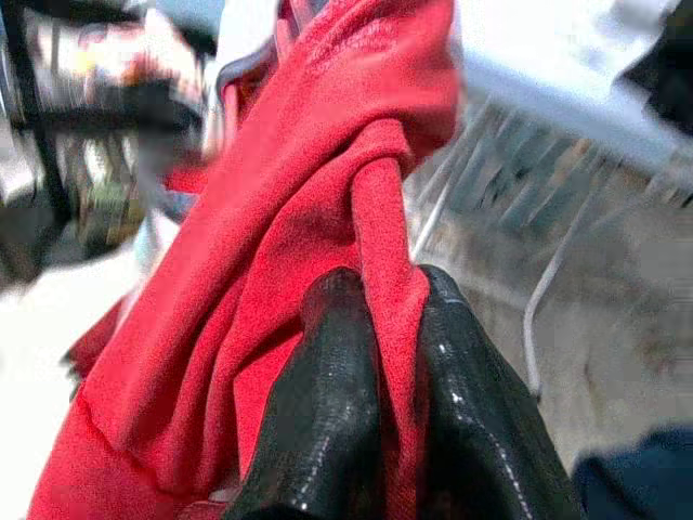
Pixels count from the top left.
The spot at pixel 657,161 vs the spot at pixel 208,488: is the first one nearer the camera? No
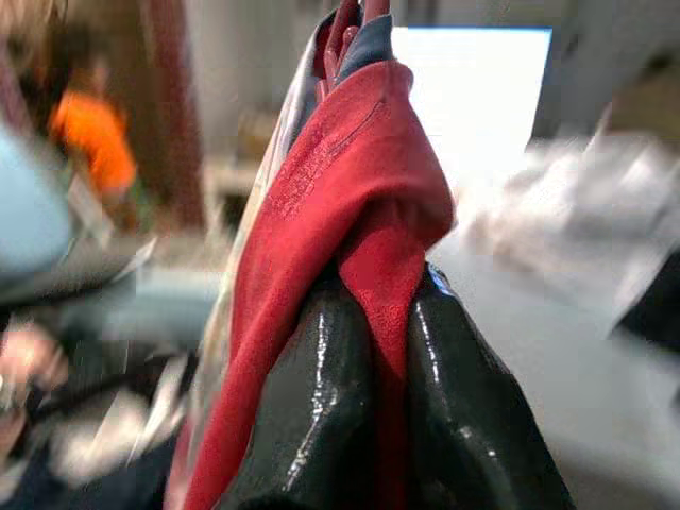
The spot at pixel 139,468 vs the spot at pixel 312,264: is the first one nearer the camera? No
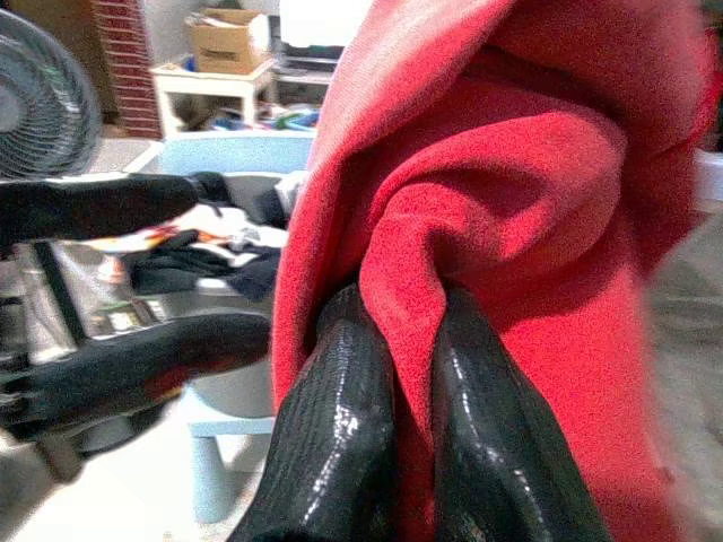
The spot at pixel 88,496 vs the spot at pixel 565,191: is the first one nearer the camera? No
